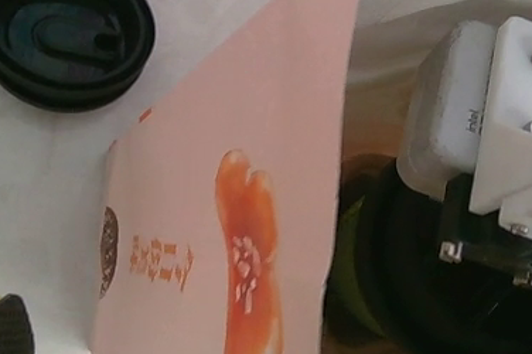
Looking down the gripper's axis, the fingertips are behind the loose black lid near (65, 29) by 22.9 centimetres.
The left/right displacement of the loose black lid near (65, 29) relative to the tool tip is 12.0 centimetres left.
